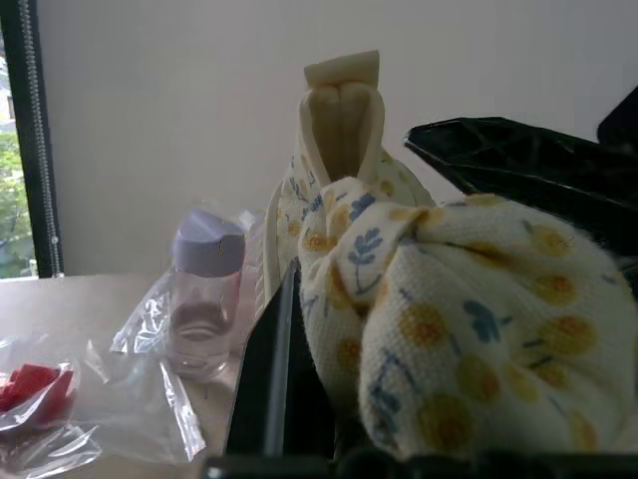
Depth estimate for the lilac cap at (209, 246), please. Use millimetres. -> 290 millimetres.
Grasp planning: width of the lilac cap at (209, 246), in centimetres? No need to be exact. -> 5 centimetres.
